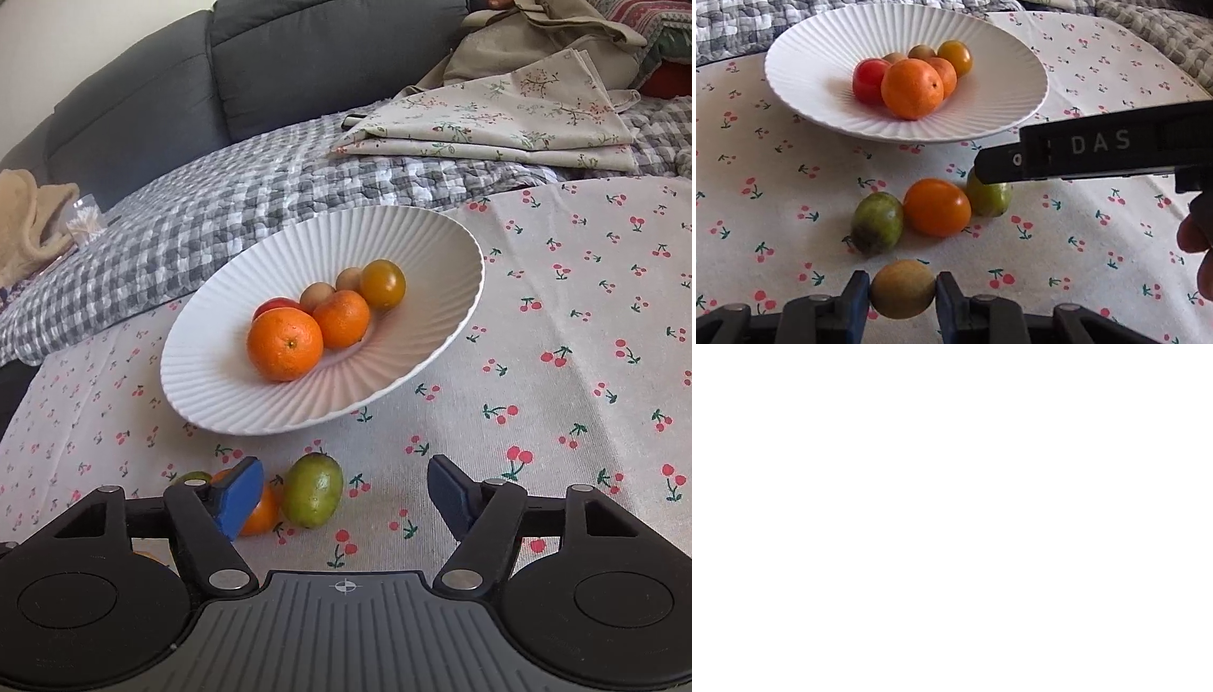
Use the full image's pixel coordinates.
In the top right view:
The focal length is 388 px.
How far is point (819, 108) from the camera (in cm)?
24.1
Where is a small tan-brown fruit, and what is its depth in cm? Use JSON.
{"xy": [902, 296], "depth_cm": 13.9}
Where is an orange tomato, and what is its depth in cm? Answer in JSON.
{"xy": [936, 206], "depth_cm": 20.2}
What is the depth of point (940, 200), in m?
0.203
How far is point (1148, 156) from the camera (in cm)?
10.5
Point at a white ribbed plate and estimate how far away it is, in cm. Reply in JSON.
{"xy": [814, 73], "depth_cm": 28.4}
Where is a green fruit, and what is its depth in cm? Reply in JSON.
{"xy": [878, 222], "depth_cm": 19.3}
